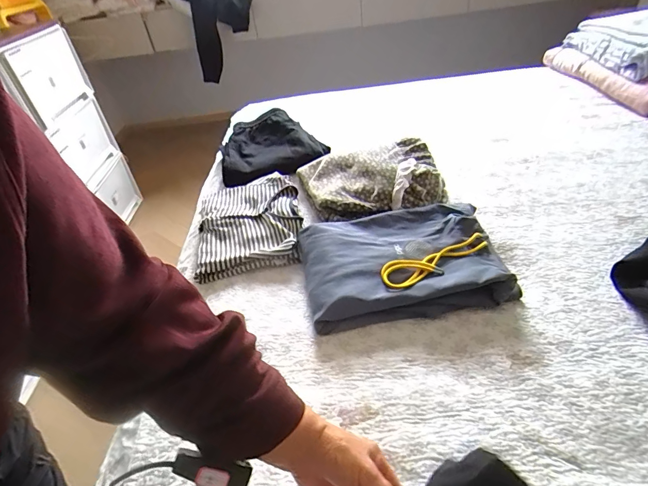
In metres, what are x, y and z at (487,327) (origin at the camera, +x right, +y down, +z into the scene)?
(0.243, 0.126, 0.585)

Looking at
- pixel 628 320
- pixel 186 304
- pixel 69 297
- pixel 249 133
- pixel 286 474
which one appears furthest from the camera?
pixel 249 133

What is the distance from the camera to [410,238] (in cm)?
70.0

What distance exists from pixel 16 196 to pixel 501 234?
745 millimetres

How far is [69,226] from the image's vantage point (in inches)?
8.46

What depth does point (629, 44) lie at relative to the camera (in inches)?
45.20

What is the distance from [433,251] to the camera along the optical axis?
66.4cm

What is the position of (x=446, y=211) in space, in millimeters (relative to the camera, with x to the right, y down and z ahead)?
(229, -58, 735)

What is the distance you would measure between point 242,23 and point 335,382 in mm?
2081

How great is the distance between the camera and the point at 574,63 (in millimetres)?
1329

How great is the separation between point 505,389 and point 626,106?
109.0 centimetres

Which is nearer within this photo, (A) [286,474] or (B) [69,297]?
(B) [69,297]

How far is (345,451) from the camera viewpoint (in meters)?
0.369

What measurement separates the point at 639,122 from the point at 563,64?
0.386m

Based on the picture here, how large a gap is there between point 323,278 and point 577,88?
3.866 feet

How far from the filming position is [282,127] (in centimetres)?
109.7

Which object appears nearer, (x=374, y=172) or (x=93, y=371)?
(x=93, y=371)

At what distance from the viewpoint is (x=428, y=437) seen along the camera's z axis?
1.540 ft

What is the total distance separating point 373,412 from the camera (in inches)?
19.60

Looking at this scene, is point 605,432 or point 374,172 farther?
point 374,172

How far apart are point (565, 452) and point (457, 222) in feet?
1.239

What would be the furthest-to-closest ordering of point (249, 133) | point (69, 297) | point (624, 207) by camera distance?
point (249, 133), point (624, 207), point (69, 297)

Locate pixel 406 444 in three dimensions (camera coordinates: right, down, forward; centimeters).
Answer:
(9.7, 23.8, 46.5)
